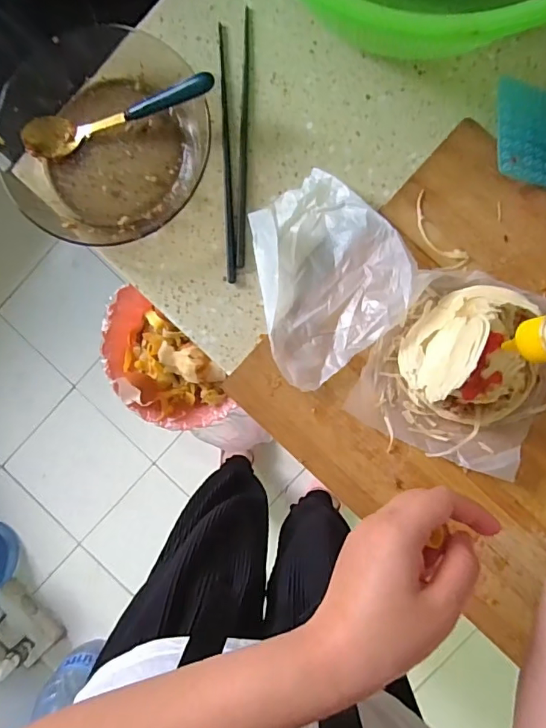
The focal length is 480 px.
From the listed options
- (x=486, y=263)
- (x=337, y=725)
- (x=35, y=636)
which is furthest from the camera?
(x=35, y=636)

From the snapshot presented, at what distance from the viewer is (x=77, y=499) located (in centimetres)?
129.9

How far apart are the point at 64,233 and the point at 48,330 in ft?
3.215

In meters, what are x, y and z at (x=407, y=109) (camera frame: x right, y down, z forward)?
(0.123, -0.234, 0.442)

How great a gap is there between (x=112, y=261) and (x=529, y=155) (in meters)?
0.381

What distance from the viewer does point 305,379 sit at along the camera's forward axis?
0.415 m

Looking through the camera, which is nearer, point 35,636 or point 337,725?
point 337,725

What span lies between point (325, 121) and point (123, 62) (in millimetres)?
193

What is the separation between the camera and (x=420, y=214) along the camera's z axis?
0.420 m

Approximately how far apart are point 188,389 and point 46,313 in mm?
916

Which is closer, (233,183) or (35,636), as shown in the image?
(233,183)

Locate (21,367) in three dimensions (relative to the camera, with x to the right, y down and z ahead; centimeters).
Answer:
(-68.6, 0.9, 131.1)

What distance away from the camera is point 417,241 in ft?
1.378

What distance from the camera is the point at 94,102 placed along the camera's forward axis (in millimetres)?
445

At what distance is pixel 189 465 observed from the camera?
1265 mm

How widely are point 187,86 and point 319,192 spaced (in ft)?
0.466

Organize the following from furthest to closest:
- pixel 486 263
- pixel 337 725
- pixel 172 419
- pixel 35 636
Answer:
pixel 35 636, pixel 172 419, pixel 486 263, pixel 337 725

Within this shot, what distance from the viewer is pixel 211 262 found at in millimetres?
448

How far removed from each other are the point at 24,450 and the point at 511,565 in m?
1.262

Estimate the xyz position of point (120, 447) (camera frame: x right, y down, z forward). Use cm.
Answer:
(-40.8, 22.4, 129.0)

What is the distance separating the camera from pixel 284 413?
0.426 m

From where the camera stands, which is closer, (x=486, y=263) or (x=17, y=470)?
(x=486, y=263)

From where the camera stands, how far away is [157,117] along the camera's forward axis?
0.445 m
